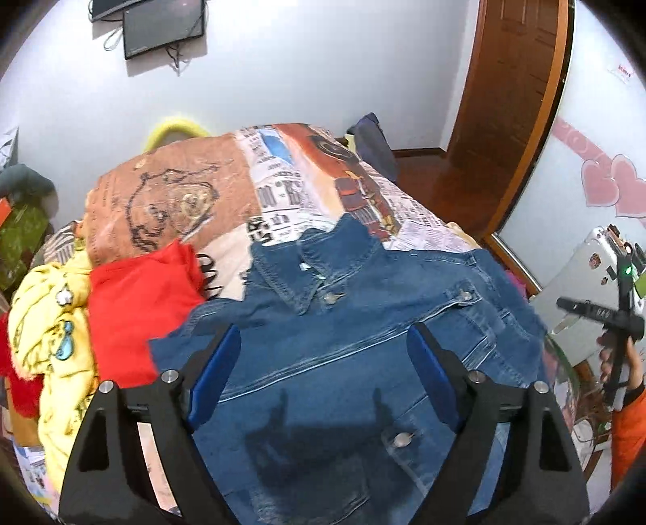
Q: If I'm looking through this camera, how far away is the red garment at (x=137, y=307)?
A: It's about 286 mm away.
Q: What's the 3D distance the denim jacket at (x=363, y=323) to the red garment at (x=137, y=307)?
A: I get 323 mm.
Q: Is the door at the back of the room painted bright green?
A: No, the door is brown.
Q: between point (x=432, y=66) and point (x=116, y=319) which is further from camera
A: That would be point (x=432, y=66).
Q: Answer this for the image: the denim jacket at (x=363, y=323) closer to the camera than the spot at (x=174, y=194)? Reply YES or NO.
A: YES
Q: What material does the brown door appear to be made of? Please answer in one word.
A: Wood
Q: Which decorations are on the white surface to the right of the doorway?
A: Pink hearts are on the white surface to the right of the doorway.
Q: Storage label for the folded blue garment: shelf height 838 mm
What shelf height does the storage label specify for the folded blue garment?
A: The label specifies a shelf height of 838 mm.
